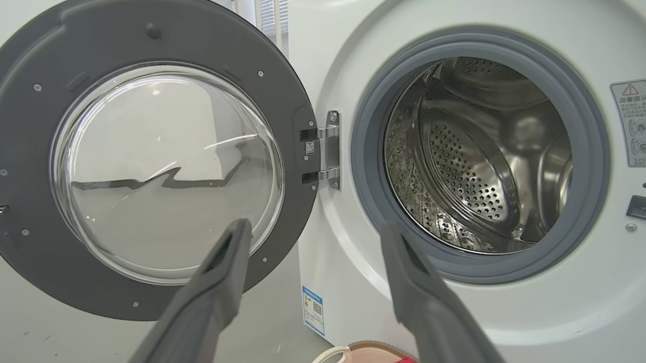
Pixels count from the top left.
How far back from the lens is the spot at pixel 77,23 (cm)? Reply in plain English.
From where the picture was taken, the spot at pixel 77,23 is about 32.9 centimeters away.
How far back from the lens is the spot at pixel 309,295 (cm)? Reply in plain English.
From where the picture was taken, the spot at pixel 309,295 is about 71.0 centimeters away.
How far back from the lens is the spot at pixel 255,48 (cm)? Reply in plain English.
From where the picture was taken, the spot at pixel 255,48 is about 43.6 centimeters away.
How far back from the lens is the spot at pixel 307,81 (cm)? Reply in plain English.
From where the picture was taken, the spot at pixel 307,81 is about 53.8 centimeters away.
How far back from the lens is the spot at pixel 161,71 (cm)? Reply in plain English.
From where the picture was taken, the spot at pixel 161,71 is about 37.7 centimeters away.
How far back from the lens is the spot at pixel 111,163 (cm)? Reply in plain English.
From where the picture was taken, the spot at pixel 111,163 is about 36.6 centimeters away.
